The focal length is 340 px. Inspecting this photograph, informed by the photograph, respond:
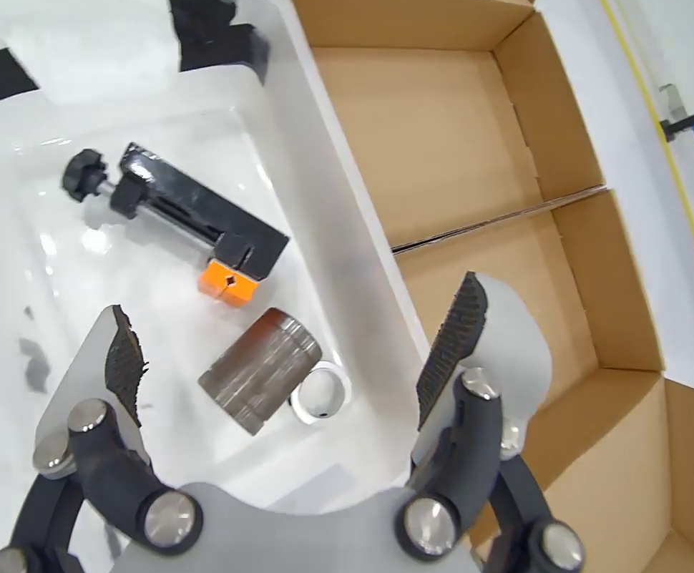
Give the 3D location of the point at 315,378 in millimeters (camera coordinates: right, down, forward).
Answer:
(-27, 73, 271)

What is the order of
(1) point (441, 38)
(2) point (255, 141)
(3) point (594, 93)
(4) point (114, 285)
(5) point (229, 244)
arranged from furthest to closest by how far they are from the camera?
(3) point (594, 93) → (1) point (441, 38) → (2) point (255, 141) → (4) point (114, 285) → (5) point (229, 244)

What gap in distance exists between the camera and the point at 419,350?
20.6 cm

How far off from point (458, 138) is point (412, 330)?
0.867 ft

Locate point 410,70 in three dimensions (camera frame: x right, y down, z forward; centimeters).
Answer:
(6.5, -22.6, 36.0)

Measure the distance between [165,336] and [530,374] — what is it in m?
0.222

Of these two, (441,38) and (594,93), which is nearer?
(441,38)

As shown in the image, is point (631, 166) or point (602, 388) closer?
point (602, 388)

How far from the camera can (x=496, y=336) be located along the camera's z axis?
92 millimetres

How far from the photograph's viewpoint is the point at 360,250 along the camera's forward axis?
21.8cm

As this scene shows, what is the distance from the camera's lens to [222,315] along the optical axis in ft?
0.805

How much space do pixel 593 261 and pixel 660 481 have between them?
0.251 metres

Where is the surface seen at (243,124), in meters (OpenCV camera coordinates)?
(-0.086, -0.133, 0.271)

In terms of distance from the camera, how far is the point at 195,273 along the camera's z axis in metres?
0.241

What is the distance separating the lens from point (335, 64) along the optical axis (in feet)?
1.044

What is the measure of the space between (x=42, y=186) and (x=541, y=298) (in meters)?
0.469

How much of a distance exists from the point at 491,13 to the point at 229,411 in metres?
0.454

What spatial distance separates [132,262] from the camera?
0.730ft

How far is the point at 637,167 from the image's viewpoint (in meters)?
1.671

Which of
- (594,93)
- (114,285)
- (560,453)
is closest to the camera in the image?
(114,285)

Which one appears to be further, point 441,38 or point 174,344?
point 441,38

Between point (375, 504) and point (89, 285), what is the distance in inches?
9.25

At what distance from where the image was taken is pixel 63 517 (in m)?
0.065
